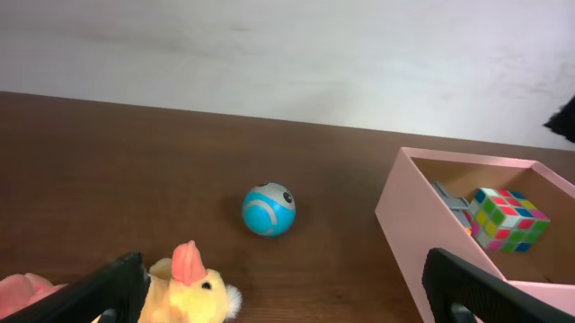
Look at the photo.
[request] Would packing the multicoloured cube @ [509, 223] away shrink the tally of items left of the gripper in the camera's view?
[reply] No
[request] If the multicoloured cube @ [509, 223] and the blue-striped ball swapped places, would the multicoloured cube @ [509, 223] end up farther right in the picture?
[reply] No
